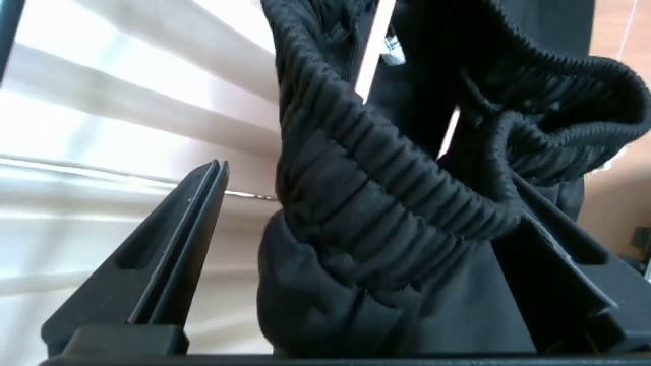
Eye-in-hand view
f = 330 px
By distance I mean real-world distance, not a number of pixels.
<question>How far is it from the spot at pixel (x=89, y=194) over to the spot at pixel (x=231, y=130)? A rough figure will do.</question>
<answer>Approximately 0.40 m.</answer>
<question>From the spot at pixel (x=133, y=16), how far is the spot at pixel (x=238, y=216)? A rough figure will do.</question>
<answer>Approximately 0.58 m.</answer>
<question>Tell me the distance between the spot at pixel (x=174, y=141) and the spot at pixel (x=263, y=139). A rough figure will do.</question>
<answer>Approximately 0.30 m.</answer>
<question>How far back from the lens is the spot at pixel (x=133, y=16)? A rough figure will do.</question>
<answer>Approximately 0.70 m.</answer>
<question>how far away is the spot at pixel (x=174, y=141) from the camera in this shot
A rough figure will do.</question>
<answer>Approximately 0.83 m.</answer>
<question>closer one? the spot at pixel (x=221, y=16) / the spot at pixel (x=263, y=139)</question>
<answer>The spot at pixel (x=221, y=16).</answer>
